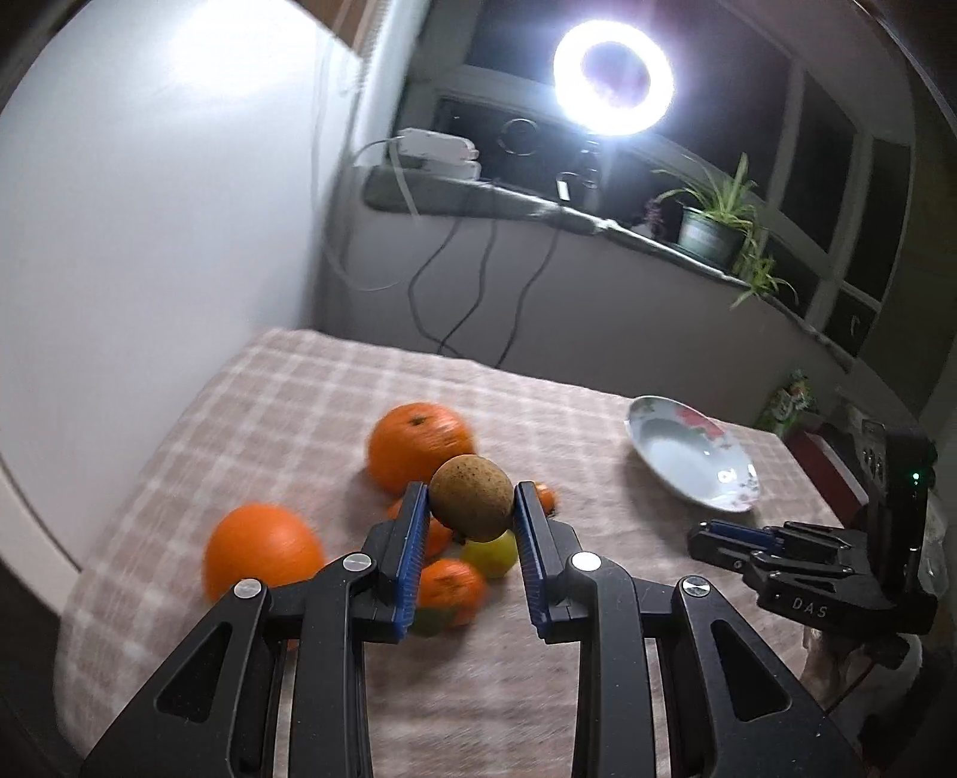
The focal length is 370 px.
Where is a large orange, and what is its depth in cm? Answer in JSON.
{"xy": [267, 544], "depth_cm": 13.1}
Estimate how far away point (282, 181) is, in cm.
33.9
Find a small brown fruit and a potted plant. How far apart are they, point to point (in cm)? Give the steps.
Small brown fruit: pixel (470, 492), depth ≈ 10.7 cm
Potted plant: pixel (716, 230), depth ≈ 60.2 cm
Difference across the image ≈ 65.5 cm
Depth difference = 60.2 − 10.7 = 49.5 cm
Distance = √(difference across the image² + depth difference²) = √(65.5² + 49.5²) = 82.1 cm
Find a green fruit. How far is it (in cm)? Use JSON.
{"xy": [493, 558], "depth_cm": 19.5}
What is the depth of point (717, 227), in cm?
59.8
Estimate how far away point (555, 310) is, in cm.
66.1
